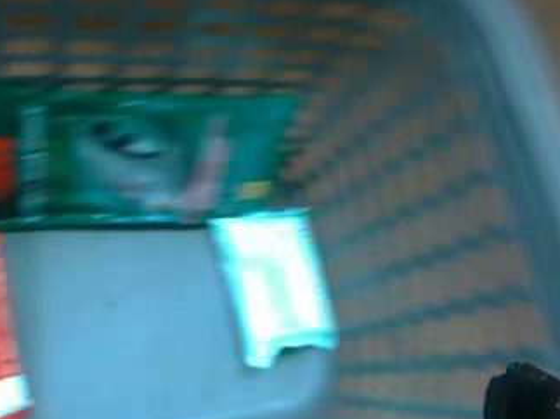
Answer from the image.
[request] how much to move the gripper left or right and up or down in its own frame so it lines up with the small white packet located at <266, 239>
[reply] right 3.0 cm, down 17.1 cm
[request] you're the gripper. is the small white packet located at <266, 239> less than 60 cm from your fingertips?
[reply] yes
